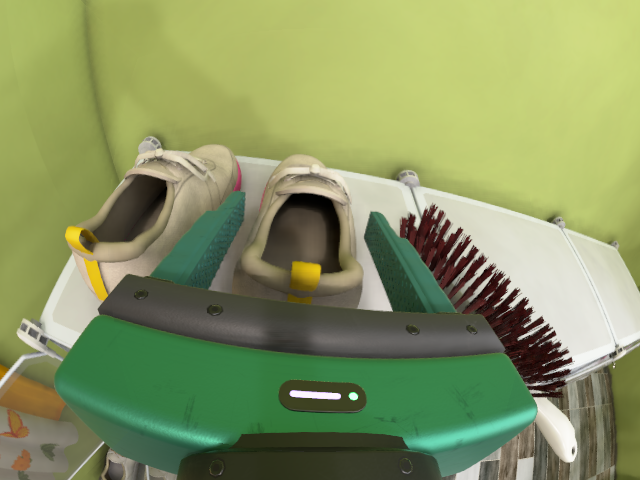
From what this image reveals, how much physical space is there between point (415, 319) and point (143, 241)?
0.144 meters

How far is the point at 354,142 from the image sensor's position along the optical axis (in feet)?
1.289

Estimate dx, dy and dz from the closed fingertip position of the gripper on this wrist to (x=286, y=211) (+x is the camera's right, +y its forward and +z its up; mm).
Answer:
(-25, 75, 11)

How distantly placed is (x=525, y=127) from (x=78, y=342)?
54.6 centimetres

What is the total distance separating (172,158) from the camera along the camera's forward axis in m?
0.188

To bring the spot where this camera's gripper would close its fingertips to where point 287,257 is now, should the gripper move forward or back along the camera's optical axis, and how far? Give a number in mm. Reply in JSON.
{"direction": "forward", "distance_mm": 25}

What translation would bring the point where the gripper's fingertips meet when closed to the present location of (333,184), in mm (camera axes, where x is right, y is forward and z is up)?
(21, 0, 24)

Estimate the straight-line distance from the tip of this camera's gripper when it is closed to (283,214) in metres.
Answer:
0.076

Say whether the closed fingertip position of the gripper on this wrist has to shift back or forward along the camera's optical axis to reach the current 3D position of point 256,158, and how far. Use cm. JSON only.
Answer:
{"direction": "forward", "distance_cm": 17.3}

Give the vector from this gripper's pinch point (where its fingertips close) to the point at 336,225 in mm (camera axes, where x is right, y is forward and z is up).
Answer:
(27, 72, -4)

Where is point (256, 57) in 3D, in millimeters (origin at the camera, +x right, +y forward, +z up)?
(-84, 294, 242)

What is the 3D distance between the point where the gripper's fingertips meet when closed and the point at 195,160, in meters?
0.113

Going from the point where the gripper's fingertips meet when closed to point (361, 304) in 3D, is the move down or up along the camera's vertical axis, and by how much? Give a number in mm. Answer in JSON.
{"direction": "down", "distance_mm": 81}

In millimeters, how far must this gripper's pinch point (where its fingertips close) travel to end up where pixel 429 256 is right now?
120

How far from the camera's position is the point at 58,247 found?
1.032 feet

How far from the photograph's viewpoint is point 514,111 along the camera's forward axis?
1.047ft

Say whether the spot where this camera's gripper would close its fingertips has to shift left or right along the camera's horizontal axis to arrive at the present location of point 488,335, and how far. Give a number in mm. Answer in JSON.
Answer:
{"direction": "right", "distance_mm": 69}

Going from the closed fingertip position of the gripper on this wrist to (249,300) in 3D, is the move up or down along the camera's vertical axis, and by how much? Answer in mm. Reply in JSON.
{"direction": "down", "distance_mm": 37}

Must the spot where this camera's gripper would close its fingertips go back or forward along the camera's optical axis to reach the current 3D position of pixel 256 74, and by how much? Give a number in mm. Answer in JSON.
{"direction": "forward", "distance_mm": 105}

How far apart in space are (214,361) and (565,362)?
308 millimetres
